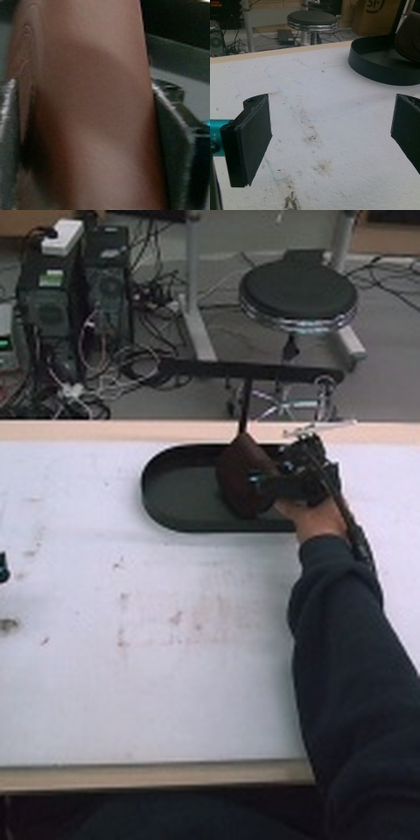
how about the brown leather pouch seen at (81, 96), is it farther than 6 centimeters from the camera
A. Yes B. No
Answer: A
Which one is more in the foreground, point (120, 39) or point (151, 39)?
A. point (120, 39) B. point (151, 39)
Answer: A
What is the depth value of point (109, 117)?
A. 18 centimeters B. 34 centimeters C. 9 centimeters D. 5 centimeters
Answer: C
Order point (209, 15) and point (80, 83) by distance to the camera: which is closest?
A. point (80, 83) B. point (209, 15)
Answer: A
